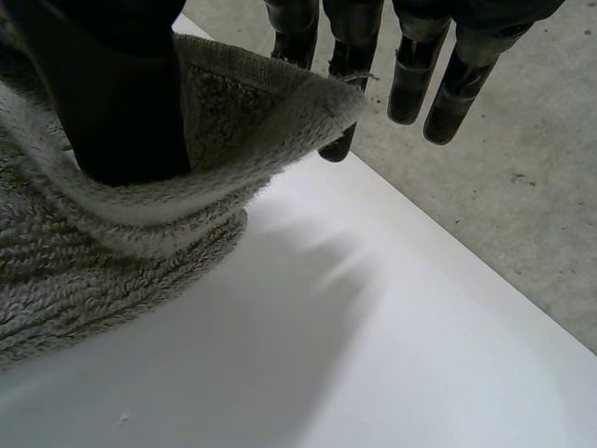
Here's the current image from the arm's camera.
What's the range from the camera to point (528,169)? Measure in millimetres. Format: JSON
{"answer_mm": 440}
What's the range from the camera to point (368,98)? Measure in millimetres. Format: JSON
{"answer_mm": 515}
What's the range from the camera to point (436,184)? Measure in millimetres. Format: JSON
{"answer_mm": 493}
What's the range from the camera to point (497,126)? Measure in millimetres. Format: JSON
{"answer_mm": 448}
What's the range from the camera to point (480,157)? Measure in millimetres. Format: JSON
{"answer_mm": 462}
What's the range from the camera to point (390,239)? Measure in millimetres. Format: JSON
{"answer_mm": 401}
